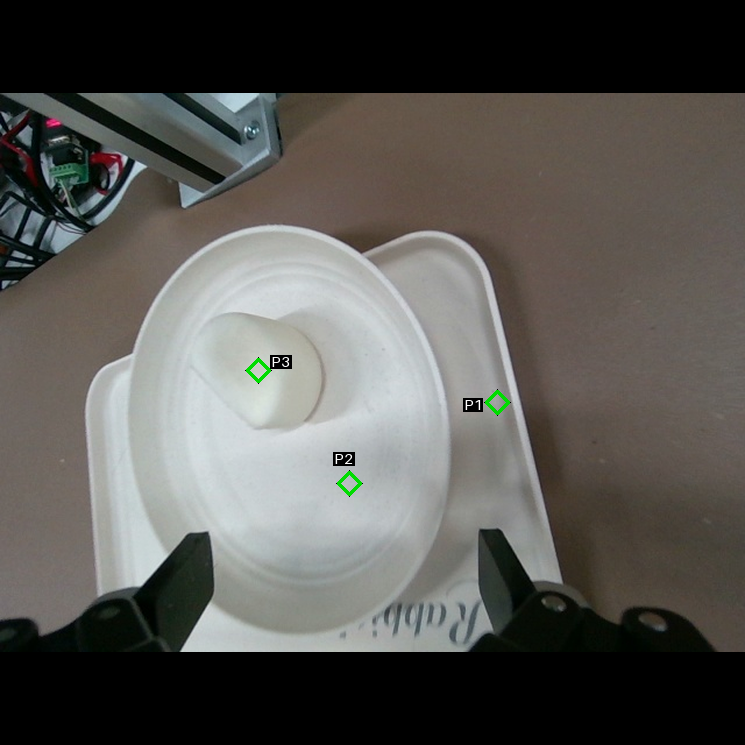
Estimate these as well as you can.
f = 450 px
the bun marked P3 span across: 6.7 centimeters
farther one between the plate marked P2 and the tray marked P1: the plate
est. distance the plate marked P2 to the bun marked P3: 7.6 centimeters
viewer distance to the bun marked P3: 19.4 centimeters
